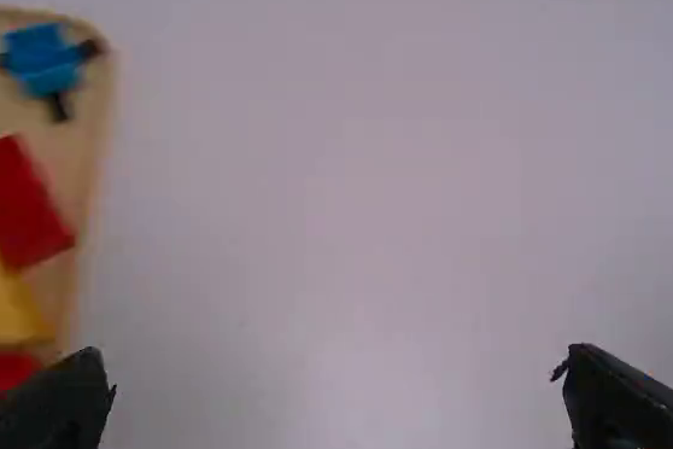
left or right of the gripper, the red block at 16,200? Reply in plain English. With the gripper as reference, the red block at 16,200 sits to the left.
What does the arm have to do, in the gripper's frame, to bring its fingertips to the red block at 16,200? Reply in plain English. Measured from the fingertips in the gripper's frame, the red block at 16,200 lies 16.5cm to the left, 3.3cm down and 14.5cm forward.
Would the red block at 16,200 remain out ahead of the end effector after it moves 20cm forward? No
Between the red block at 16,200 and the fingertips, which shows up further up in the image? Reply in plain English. The red block at 16,200 is further up in the image.
